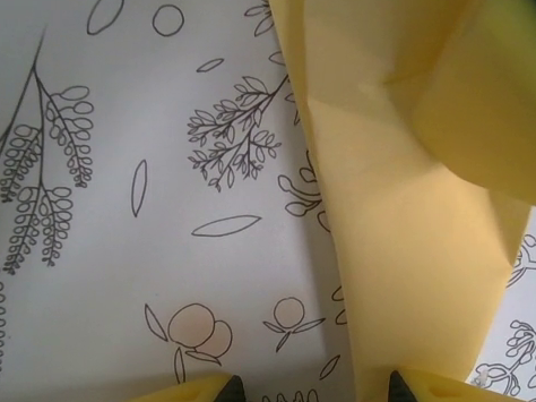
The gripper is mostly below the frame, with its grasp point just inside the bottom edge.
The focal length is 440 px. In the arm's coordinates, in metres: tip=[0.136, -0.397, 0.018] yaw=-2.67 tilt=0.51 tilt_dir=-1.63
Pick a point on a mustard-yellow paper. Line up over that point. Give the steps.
Mustard-yellow paper: at (425, 241)
Spot straight below the gripper: (311, 383)
Offset right in the picture ≈ 0.026 m
Offset up in the picture ≈ 0.031 m
Picture right, in the arm's axes = (cos(yaw), sin(yaw)) = (cos(-2.67), sin(-2.67)) = (-0.891, -0.454)
Picture up, in the arm's axes = (-sin(yaw), cos(yaw)) = (0.454, -0.891)
Move = offset right × picture right + offset up × picture up = 0.026 × (-0.891, -0.454) + 0.031 × (0.454, -0.891) = (-0.009, -0.039) m
Target = tip + move = (0.136, -0.397) + (-0.009, -0.039) = (0.127, -0.436) m
Length of the move = √((-0.009)² + (-0.039)²) = 0.040 m
Lined up before moving (within 0.02 m)? 0.040 ≥ 0.02, so no
